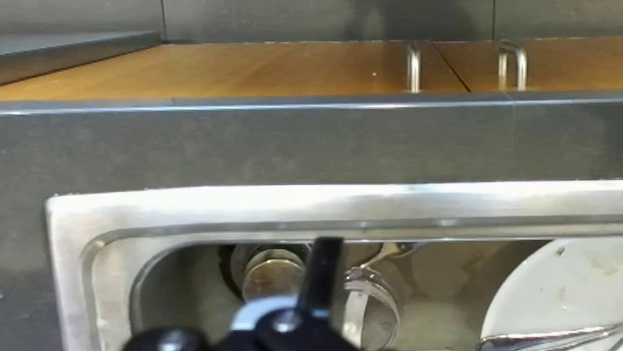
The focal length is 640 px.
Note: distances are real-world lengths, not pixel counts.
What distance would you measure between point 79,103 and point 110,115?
1.20 inches

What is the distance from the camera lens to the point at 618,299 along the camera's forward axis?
1.622ft

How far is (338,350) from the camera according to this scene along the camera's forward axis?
0.344 feet

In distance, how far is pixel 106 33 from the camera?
118.0 cm

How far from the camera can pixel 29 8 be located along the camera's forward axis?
1269 mm

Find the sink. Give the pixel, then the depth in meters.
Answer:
[452, 204], 0.365 meters

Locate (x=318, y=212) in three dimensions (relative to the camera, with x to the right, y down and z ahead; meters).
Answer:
(0.005, 0.022, 0.376)

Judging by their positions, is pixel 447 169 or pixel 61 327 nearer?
pixel 447 169

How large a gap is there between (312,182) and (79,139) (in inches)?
5.27

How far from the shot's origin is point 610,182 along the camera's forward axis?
35.1 cm

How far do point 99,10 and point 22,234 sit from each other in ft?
3.064

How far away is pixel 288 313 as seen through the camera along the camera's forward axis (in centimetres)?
11.7

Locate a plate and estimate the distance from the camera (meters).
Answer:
(592, 275), 0.493 meters

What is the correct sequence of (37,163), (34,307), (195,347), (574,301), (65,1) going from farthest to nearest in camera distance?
(65,1)
(574,301)
(34,307)
(37,163)
(195,347)

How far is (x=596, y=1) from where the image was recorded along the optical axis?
1127 millimetres

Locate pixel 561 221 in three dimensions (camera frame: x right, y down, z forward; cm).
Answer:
(14.7, 2.7, 36.1)

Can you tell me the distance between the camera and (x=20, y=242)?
0.410m

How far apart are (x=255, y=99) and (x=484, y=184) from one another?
5.69 inches
